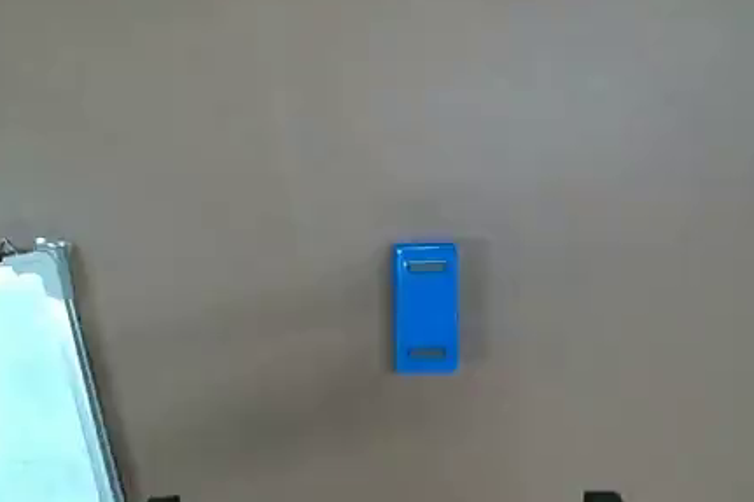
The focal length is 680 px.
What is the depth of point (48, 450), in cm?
60.2
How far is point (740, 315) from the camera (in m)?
0.59
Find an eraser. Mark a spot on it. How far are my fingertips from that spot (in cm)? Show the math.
Where the fingertips would meet: pixel (390, 497), depth ≈ 15.6 cm
Eraser: pixel (425, 305), depth ≈ 55.8 cm
Ahead = object depth - fingertip depth = 55.8 - 15.6 = 40.2 cm
Right of the fingertips ≈ 0.7 cm
Down from the fingertips ≈ -1.8 cm
Total distance = √(ahead² + right² + down²) = √(40.2² + 0.7² + (-1.8)²) = 40.2 cm
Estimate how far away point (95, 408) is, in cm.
59.6
